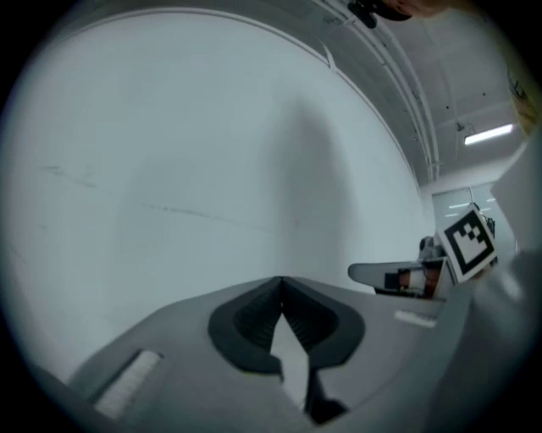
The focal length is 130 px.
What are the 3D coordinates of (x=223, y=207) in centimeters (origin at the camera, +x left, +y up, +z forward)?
(6.7, 1.1, 15.9)

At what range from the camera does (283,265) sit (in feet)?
0.626

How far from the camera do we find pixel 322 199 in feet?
0.822

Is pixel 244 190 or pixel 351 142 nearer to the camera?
pixel 244 190

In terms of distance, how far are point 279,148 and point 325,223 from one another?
17.0 centimetres

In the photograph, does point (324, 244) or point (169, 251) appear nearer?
point (169, 251)

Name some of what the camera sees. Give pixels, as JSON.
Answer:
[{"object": "ceiling light", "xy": [489, 134]}]

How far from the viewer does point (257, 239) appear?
17.7 centimetres

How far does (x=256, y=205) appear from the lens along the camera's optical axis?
7.14 inches

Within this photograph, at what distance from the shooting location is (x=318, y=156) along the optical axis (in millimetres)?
263

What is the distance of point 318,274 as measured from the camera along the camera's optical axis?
8.88 inches

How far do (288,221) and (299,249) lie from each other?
51mm

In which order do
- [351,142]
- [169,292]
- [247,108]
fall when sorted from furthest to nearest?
1. [351,142]
2. [247,108]
3. [169,292]

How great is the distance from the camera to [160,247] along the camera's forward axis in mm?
117

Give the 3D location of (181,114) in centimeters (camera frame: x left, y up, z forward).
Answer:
(14.0, 15.2, 13.5)

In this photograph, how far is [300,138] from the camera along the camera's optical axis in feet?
0.796

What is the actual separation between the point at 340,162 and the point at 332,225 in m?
0.179

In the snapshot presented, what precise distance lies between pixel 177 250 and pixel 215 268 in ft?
0.168
